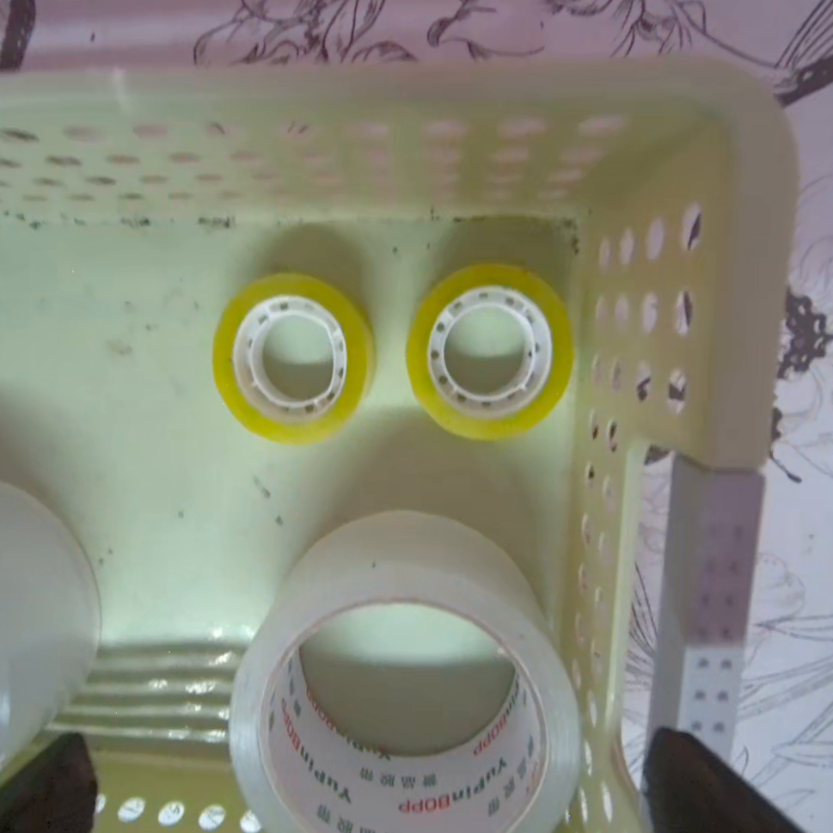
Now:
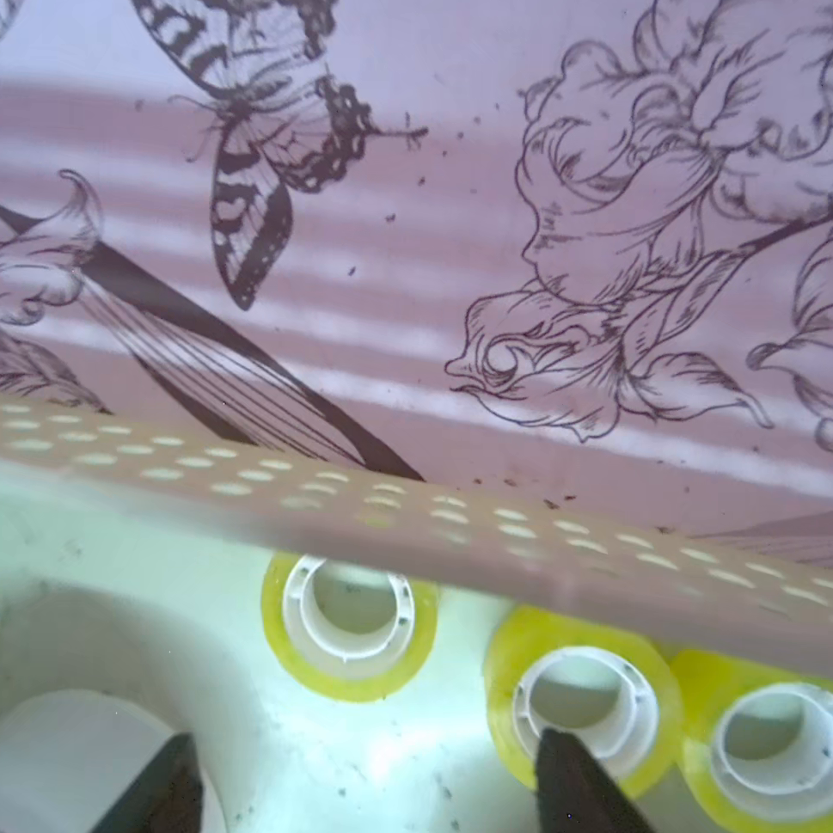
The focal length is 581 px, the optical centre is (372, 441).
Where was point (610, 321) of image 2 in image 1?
[311, 31]
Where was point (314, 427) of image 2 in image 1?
hidden
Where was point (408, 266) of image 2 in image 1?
[137, 21]
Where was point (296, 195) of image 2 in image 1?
out of view
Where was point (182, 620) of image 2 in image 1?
[16, 390]
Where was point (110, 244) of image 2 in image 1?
out of view
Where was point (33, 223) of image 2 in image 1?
out of view
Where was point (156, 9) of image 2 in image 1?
out of view
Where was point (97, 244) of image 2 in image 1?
out of view
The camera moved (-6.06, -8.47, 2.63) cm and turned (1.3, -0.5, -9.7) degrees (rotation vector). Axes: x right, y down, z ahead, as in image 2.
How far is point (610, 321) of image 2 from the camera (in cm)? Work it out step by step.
Same point in image 1: (311, 31)
Lens distortion: small, but non-square pixels can throw off triangulation
Depth by eye ≈ 15.4 cm
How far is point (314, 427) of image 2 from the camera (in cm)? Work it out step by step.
Same point in image 1: hidden, so can't triangulate
Depth by eye ≈ 16.9 cm
